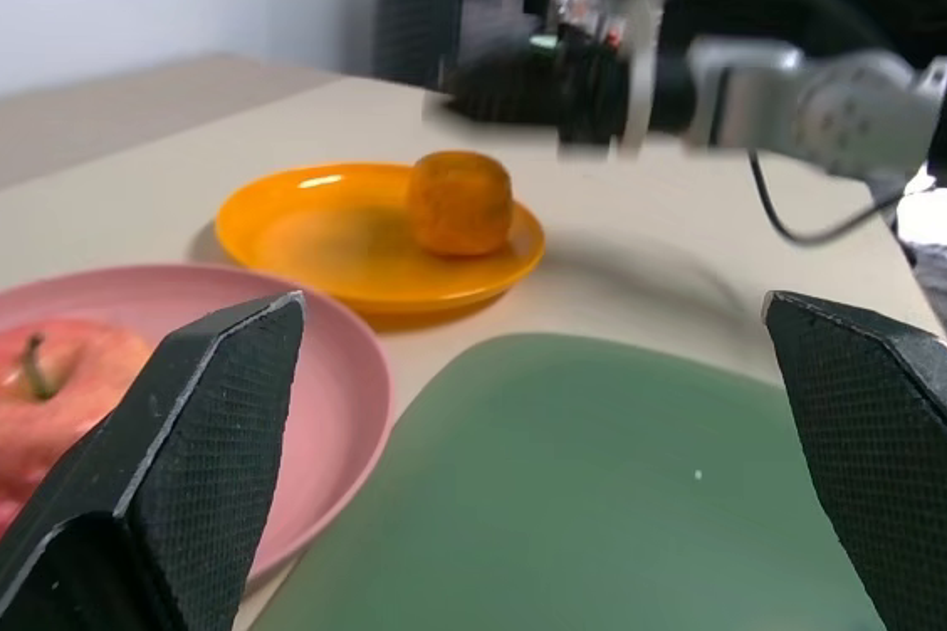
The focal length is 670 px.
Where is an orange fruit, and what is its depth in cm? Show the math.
Location: (460, 203)
Endpoints: (408, 204), (514, 204)
Size in pixels = 514 - 408 = 106 px
Actual size: about 6.3 cm
Depth = focal length * actual size / size in pixels = 670 * 6.3 / 106 = 39.8 cm
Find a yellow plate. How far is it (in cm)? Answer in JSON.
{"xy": [321, 244], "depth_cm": 41.0}
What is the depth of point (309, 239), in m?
0.415
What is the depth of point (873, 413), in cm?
7.4
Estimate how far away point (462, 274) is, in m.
0.390
